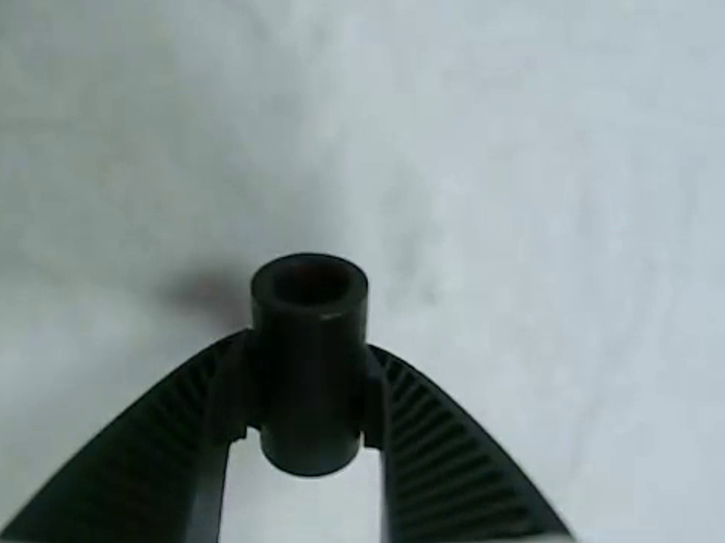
Who is nearer to the camera, the surface at [189, 501] or the surface at [285, 88]?
the surface at [189, 501]
How far is it from the surface at [345, 395] over to the surface at [189, 501]? Round it.
about 0.04 meters
If I'm looking through this camera, how far away is the surface at [547, 392]? Round it.
about 0.15 meters
Range to the surface at [80, 483]? Round it.
about 0.09 meters
Distance from camera to the surface at [345, 395]: does it exceed 0.3 meters? Answer yes or no.
no
I'd like the distance from the camera to the surface at [12, 345]. Round it.
about 0.13 meters
